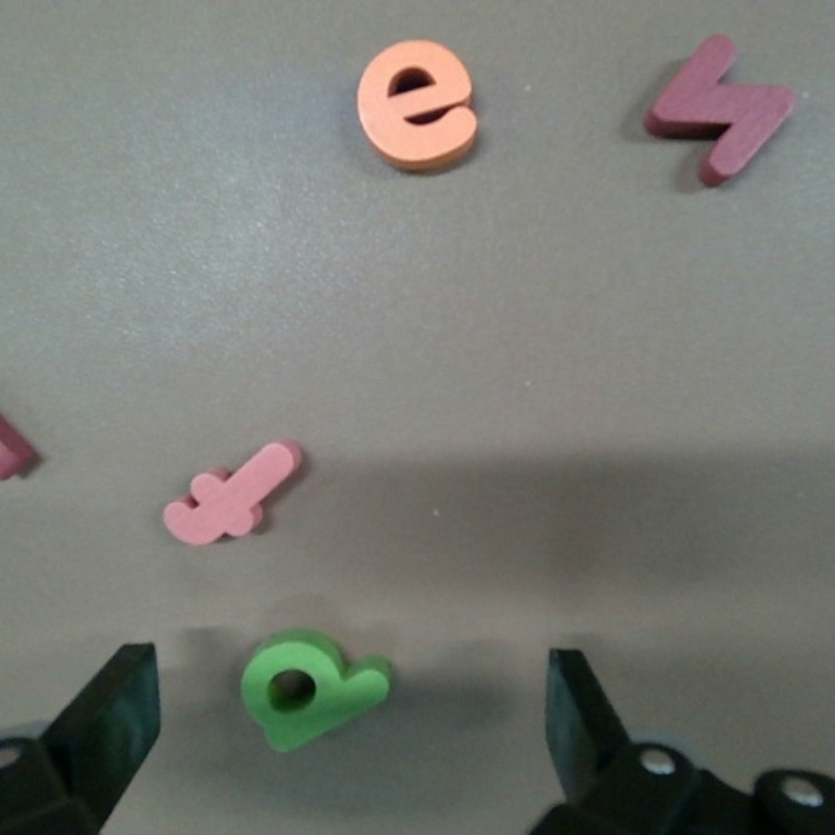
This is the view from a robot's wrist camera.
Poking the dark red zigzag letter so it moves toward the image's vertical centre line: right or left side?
right
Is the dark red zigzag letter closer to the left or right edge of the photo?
right
